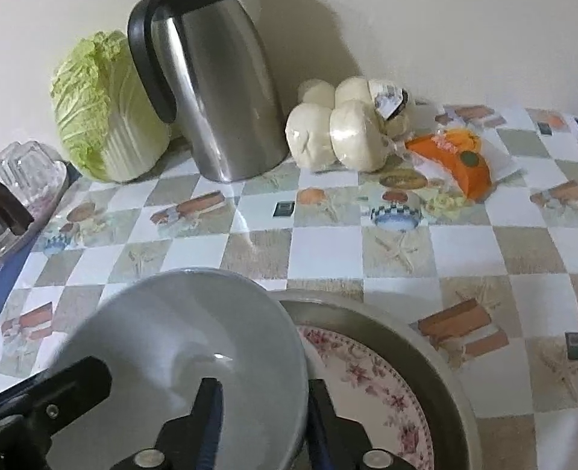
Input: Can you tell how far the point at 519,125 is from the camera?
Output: 17.1 inches
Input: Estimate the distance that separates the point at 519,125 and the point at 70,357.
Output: 21.9 inches
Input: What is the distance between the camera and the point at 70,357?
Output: 5.3 inches
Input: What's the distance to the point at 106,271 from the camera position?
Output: 14.9 inches
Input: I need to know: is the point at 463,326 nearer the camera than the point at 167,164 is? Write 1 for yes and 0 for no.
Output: 1
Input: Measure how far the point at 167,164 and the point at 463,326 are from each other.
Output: 17.2 inches
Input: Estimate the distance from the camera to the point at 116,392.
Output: 5.6 inches
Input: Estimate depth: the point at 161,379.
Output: 5.8 inches
